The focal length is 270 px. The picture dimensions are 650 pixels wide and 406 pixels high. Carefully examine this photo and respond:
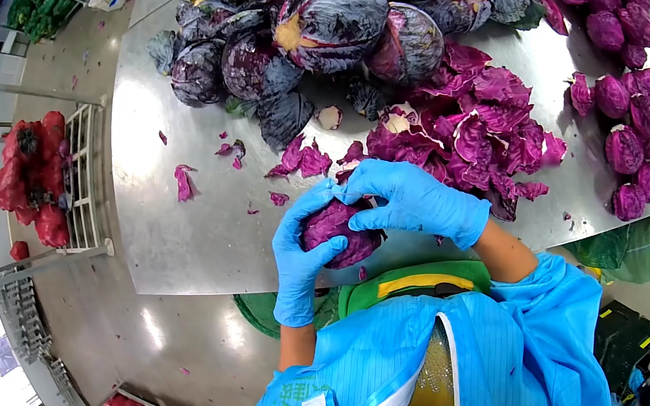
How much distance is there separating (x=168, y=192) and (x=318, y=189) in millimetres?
359

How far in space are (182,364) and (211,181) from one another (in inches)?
74.07

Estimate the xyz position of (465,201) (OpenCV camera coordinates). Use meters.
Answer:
(0.148, -0.002, 0.259)

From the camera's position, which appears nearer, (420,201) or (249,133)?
(420,201)

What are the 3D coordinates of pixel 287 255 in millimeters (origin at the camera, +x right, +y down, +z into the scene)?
(-46, 63, 324)

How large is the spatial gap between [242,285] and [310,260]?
0.809 ft

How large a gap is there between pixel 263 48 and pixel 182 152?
286 millimetres

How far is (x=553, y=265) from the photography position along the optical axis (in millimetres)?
232

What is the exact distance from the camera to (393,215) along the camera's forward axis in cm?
27.4

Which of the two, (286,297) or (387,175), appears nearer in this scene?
(387,175)

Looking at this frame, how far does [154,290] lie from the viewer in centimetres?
55.1

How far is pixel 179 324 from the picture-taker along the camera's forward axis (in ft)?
4.95

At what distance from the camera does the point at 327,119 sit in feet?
1.43

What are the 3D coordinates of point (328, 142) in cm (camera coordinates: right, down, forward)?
(0.5, -10.0, 44.0)

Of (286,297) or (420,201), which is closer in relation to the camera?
(420,201)

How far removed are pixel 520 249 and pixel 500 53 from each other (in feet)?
1.23

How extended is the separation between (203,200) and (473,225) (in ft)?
1.50

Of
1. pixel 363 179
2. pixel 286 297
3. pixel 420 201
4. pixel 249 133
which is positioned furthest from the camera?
pixel 249 133

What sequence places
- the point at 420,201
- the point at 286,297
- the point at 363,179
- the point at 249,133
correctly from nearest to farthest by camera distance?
the point at 420,201, the point at 363,179, the point at 286,297, the point at 249,133

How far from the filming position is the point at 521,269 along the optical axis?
248 mm

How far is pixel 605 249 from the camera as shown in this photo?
641 mm

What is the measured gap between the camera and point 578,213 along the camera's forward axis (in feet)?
1.19

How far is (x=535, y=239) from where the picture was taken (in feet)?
1.26
